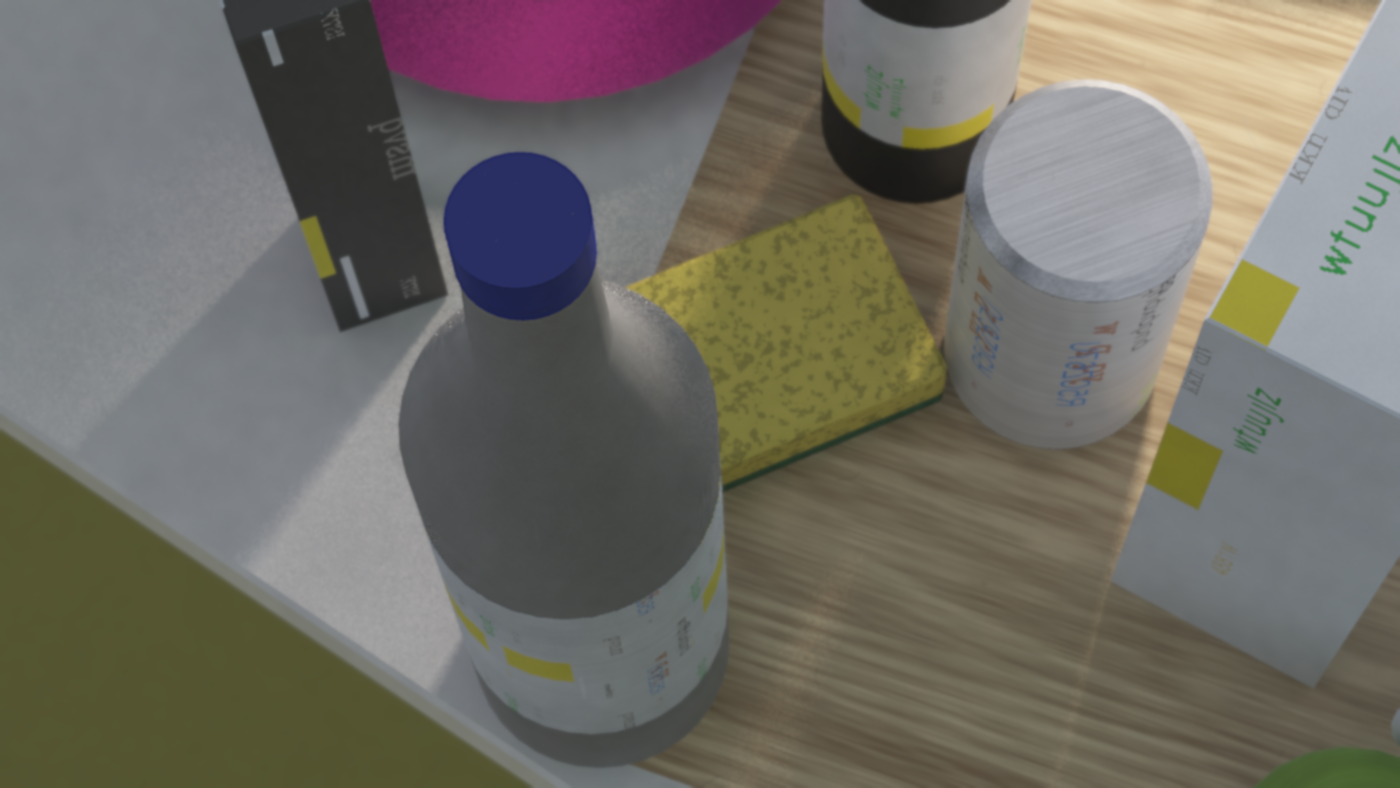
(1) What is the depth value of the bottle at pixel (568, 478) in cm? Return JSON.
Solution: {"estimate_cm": 64.8}
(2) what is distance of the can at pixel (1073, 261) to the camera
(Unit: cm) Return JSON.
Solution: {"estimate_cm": 76.7}
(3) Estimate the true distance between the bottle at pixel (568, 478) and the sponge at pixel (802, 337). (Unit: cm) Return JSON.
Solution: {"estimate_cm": 22.9}
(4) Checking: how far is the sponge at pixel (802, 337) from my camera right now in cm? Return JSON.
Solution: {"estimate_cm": 86.6}
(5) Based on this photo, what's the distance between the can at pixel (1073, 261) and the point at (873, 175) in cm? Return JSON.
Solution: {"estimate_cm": 14.2}
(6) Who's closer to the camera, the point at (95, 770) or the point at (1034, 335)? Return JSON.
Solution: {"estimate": "point at (1034, 335)"}
